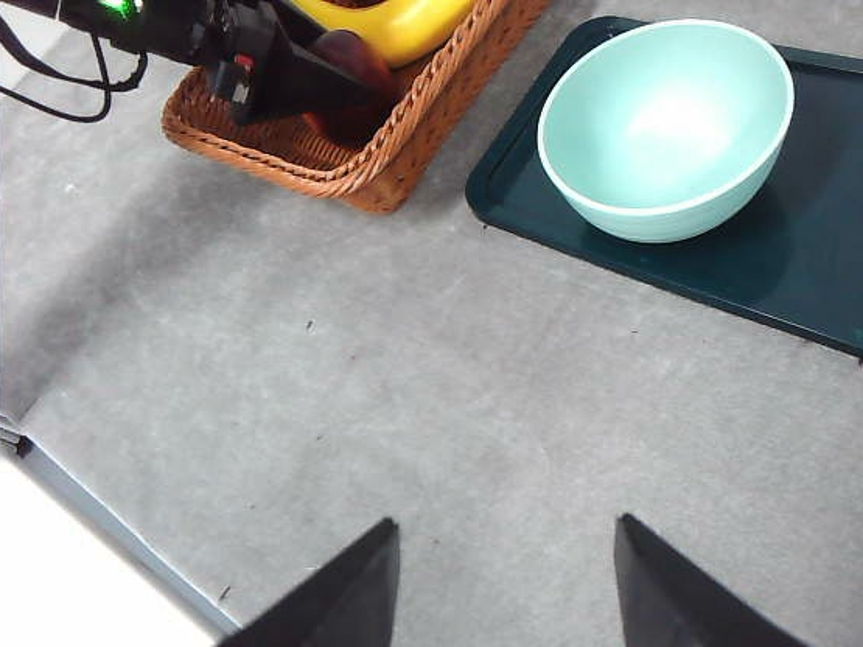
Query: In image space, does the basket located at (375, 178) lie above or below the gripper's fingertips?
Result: Above
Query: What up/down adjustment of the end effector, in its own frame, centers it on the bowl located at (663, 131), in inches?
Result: Up 2.2 inches
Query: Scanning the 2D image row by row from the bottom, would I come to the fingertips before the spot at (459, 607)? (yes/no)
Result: No
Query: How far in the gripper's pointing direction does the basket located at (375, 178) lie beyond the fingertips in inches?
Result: 11.7 inches
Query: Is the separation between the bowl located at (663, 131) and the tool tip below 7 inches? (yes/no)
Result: No
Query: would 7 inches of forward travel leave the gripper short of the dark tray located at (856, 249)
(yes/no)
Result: Yes
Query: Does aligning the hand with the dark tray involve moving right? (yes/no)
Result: Yes
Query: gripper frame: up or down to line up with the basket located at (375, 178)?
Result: Up
